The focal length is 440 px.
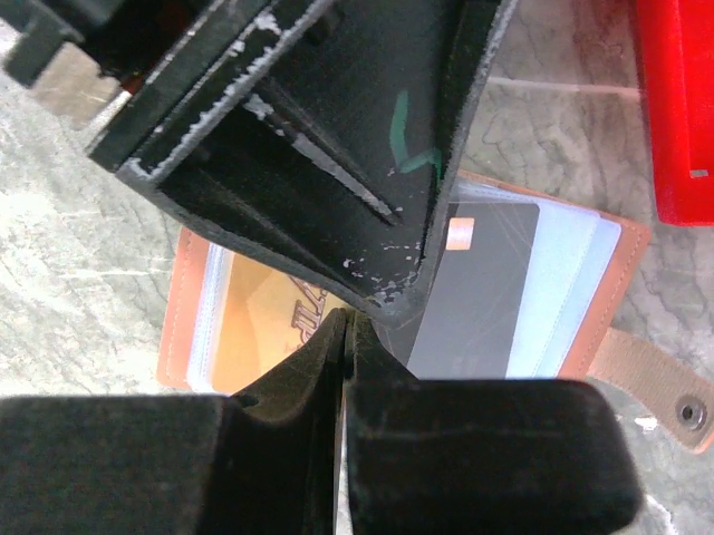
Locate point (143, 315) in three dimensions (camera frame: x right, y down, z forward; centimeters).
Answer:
(-8.4, 1.9, 16.4)

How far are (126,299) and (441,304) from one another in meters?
0.116

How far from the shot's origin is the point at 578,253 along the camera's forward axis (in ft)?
0.503

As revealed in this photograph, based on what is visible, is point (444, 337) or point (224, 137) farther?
point (444, 337)

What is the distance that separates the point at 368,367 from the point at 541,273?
90mm

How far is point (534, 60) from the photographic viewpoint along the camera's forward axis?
0.474 ft

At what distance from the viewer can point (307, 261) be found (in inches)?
4.01

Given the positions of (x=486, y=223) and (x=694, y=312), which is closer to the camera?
(x=486, y=223)

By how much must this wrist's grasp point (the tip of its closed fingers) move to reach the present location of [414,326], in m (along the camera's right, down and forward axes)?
(0.020, 0.005, 0.004)

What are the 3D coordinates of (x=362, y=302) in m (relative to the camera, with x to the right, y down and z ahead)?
(-0.001, 0.010, 0.120)

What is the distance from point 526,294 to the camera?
157mm

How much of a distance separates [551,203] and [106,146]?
0.134 meters

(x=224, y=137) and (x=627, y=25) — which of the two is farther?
(x=627, y=25)

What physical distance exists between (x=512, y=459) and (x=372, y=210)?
7.5 cm

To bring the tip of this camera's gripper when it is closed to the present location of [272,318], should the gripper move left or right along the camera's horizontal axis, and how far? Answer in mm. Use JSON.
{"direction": "left", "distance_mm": 30}

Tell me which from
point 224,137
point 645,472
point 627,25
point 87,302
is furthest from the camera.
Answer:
point 645,472

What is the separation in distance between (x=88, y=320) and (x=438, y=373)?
133 millimetres

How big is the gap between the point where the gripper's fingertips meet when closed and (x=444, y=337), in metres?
0.033

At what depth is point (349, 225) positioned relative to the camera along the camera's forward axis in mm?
102

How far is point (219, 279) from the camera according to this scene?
5.99 inches

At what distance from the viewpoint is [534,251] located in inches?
6.01

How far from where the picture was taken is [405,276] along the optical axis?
0.119 metres

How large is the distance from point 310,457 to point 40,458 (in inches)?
1.25

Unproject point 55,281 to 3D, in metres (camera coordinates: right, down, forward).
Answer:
(-0.114, 0.006, 0.160)

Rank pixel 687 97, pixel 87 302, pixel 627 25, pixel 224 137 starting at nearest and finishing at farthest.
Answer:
pixel 224 137 < pixel 687 97 < pixel 627 25 < pixel 87 302

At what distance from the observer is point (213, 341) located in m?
0.160

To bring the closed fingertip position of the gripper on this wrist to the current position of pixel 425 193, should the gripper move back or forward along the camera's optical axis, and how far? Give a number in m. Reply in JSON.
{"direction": "back", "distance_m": 0.047}
